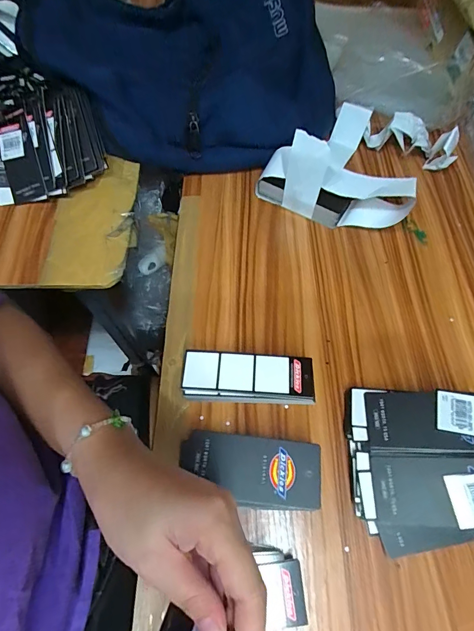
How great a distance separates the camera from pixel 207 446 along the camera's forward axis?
0.999ft

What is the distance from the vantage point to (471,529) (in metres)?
0.285

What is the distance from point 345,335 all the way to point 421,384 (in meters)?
0.085

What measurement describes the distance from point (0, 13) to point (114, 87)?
198 millimetres

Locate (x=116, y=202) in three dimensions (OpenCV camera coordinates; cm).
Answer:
(-15.3, -14.4, 45.7)

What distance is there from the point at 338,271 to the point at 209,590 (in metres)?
0.332

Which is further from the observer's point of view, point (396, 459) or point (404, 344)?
point (404, 344)

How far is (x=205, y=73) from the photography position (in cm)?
47.6

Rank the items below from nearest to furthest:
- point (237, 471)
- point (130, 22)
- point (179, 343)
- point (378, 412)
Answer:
point (237, 471) < point (378, 412) < point (179, 343) < point (130, 22)

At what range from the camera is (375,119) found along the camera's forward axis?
54.3cm

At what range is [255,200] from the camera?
0.473 m

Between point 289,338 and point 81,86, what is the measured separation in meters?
0.412

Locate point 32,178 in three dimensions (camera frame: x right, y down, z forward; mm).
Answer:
(-254, -170, 445)

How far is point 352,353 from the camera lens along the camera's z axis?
0.374 m

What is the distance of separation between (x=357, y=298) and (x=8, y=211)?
445 mm

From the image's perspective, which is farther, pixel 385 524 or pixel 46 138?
pixel 46 138

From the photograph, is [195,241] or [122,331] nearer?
[195,241]

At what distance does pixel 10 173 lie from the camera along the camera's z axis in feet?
1.498

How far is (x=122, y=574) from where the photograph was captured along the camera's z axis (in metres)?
0.363

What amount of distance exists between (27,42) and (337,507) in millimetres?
691

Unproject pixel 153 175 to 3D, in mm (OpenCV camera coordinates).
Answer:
(-125, -211, 540)

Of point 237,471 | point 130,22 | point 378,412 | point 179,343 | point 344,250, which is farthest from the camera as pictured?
point 130,22

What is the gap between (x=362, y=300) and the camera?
0.408m
